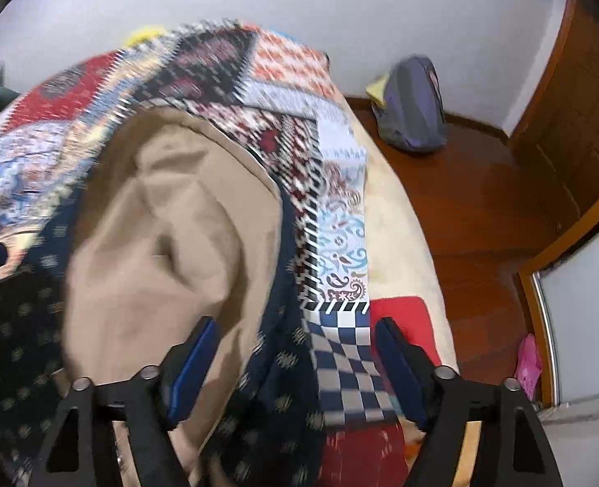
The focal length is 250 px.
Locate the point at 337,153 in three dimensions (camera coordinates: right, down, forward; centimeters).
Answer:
(3.7, -8.7, 23.3)

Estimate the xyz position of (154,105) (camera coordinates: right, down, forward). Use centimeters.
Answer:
(-15.2, -15.0, 21.0)

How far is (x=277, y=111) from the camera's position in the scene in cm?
24.7

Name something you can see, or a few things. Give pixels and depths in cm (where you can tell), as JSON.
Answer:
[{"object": "navy cloth", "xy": [269, 416]}, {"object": "grey backpack", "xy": [413, 107], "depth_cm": 88.9}, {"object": "wooden door", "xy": [582, 107]}, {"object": "wooden floor", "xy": [467, 214], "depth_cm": 86.4}, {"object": "patchwork cover", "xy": [335, 189], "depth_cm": 23.1}]

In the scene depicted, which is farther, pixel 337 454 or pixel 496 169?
pixel 496 169

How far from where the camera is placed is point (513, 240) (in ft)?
2.685

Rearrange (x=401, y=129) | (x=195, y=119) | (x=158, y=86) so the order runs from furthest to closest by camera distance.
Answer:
(x=401, y=129) > (x=158, y=86) > (x=195, y=119)

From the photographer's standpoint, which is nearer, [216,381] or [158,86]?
[216,381]

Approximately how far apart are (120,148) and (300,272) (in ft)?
0.625

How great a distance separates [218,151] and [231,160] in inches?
0.61

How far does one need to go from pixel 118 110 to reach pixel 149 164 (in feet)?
0.465

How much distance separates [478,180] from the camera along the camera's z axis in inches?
38.58

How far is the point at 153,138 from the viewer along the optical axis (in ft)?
0.611

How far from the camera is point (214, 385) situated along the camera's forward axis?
11.1 cm

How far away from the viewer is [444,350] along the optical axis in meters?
0.210

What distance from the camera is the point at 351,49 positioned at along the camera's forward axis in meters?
0.881

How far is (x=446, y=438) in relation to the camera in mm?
41

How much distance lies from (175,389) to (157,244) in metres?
0.094
